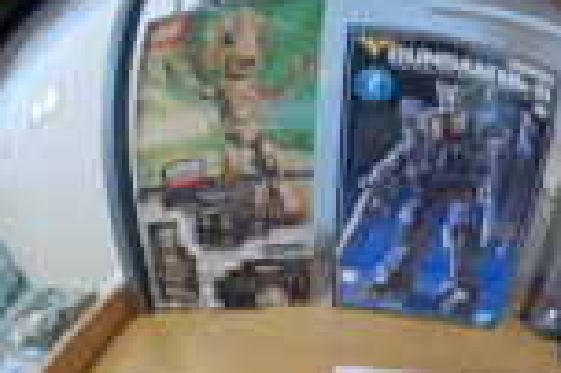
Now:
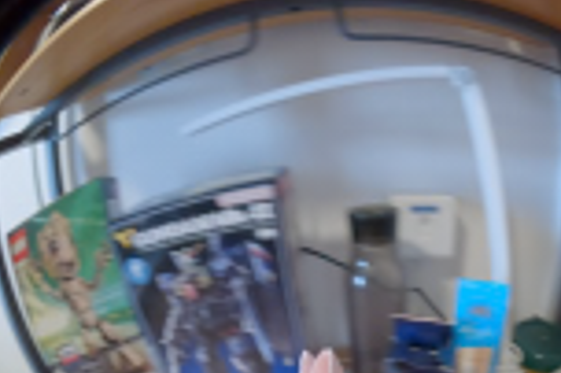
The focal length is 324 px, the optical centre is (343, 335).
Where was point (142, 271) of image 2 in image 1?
[380, 86]
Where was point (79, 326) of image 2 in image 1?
[223, 139]
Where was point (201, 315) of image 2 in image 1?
[435, 162]
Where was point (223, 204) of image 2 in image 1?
[510, 67]
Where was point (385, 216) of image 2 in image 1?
out of view
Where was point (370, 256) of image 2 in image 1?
out of view
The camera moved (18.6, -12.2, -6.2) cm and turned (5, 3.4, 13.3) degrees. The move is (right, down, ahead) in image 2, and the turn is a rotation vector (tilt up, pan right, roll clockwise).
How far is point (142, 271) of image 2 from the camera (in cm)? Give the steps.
Match in image 1: (380, 86)
Lens distortion: too large to triangulate
Depth ~ 29.0 cm
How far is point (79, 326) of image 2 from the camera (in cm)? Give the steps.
Match in image 1: (223, 139)
Lens distortion: too large to triangulate
Depth ~ 32.3 cm
